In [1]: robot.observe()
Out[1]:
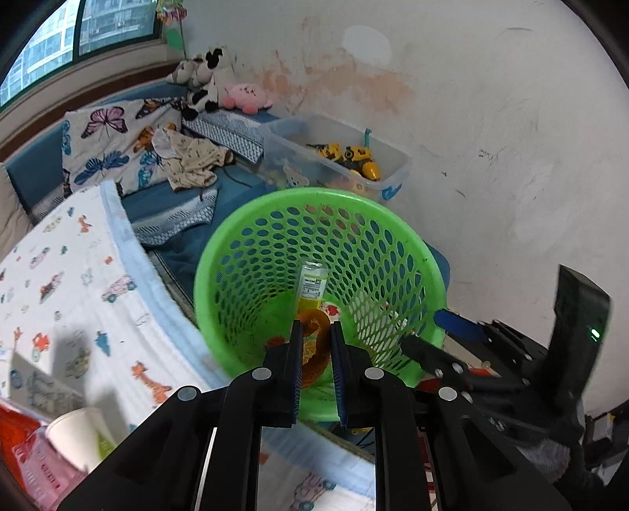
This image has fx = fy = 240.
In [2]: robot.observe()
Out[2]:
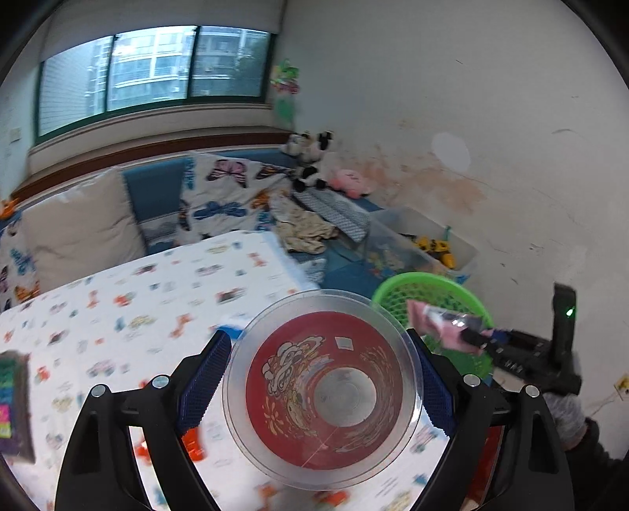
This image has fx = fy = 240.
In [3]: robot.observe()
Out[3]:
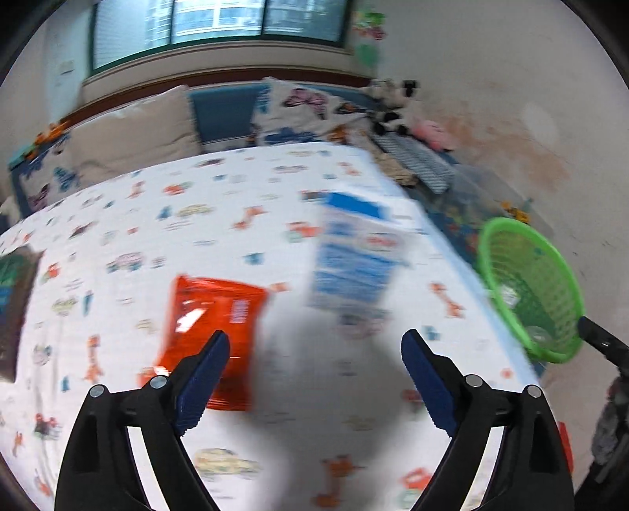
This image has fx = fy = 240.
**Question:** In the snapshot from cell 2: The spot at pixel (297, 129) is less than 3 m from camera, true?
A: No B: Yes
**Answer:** B

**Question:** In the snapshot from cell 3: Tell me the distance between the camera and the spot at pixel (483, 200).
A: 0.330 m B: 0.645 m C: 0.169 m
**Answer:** B

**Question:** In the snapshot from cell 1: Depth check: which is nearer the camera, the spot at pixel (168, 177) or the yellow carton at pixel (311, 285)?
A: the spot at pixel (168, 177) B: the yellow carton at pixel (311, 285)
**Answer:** B

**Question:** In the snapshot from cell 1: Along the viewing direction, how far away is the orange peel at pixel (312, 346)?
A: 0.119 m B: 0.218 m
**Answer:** A

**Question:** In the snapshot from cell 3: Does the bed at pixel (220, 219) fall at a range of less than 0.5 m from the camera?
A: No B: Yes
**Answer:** B

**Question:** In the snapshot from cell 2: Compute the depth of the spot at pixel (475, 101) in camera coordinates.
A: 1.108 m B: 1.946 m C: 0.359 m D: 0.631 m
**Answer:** D

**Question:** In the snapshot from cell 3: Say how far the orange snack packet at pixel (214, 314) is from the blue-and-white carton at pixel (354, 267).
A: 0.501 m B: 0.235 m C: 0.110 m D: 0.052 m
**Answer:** C

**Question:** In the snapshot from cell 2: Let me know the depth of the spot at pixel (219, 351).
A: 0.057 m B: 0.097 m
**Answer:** B

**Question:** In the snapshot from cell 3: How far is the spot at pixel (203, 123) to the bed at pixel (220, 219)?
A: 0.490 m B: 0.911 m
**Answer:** B

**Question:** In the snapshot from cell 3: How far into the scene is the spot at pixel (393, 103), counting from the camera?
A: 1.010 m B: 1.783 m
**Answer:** A

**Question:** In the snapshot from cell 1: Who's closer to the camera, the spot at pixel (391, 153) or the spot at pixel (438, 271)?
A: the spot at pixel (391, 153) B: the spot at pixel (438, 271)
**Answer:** B

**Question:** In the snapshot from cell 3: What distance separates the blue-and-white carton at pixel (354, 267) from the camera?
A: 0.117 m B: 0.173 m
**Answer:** B

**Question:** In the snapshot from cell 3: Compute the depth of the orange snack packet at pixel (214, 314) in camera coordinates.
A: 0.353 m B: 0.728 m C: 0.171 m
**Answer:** C

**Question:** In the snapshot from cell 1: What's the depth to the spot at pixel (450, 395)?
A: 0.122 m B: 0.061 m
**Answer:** B

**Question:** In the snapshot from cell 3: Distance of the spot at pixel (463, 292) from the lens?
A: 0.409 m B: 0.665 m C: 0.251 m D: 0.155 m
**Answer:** C

